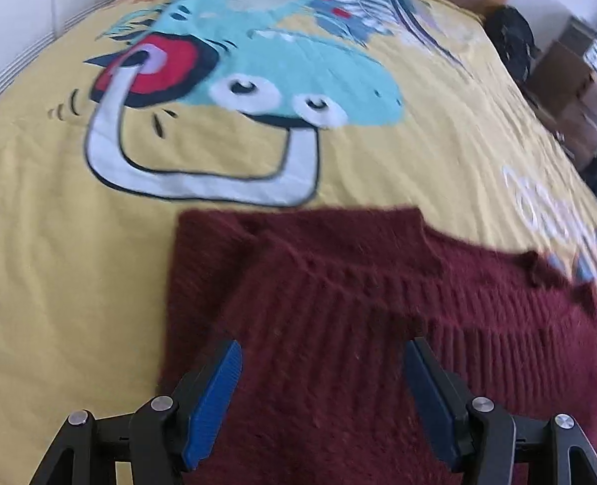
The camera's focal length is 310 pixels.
> How far do you reckon the point at (386,298) is from the dark red knitted sweater at (344,304)? Report lengths in millimeters. Roughly is fine.
29
> Distance of the point at (153,235) from the lens? Report lengths in millimeters. Roughly is fine.
206
> If I'm looking through this camera, how far away is the dark red knitted sweater at (344,304)? Report lengths in millimeters. Roughly is fine.
172
> Can you estimate how far the point at (458,225) is from the point at (402,144)? Report lengths in millimeters. Roughly is fine.
118
> Which is the more faraway one, the point at (136,330) or the point at (458,225)?
point at (458,225)
> In this picture, how far from the camera is the point at (304,198)? Report lengths in millimeters. Roughly is fine.
250
